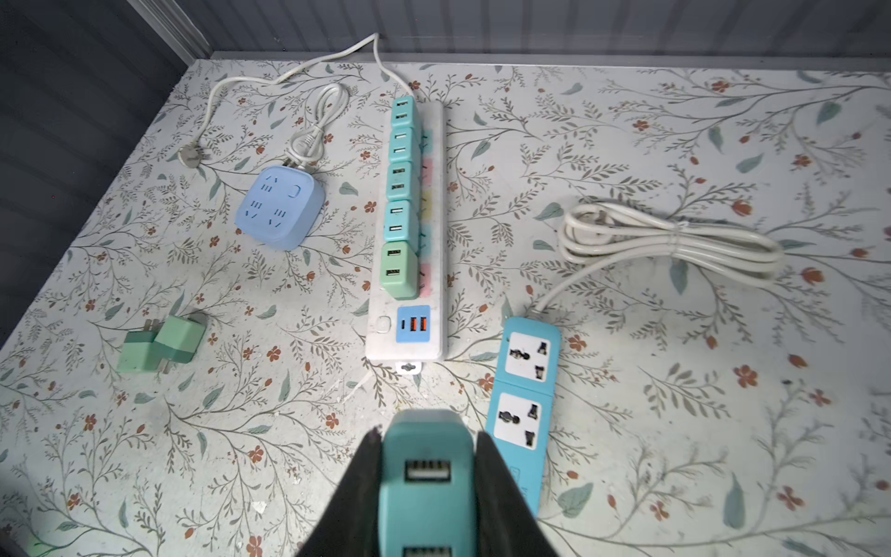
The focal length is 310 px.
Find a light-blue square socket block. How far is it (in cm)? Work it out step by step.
Position in the image: (280, 207)
Edge pixels: (261, 241), (301, 170)
Apparent size = sqrt((301 - 261)**2 + (241 - 170)**2) = 81 px
True size ~ 10.0 cm
Depth = focal length * true size / apparent size = 310 * 10.0 / 81 = 38.3 cm
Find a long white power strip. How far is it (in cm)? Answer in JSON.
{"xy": [403, 354], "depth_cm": 29.7}
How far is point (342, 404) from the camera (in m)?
0.32
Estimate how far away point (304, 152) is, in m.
0.45
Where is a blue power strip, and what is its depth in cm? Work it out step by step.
Position in the image: (518, 424)
Edge pixels: (489, 411), (549, 420)
Apparent size = sqrt((549 - 489)**2 + (420 - 411)**2) = 61 px
True size ~ 4.8 cm
Depth = focal length * true size / apparent size = 310 * 4.8 / 61 = 24.4 cm
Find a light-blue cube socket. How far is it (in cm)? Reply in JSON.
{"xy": [425, 500], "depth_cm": 8.2}
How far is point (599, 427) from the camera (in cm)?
26.7
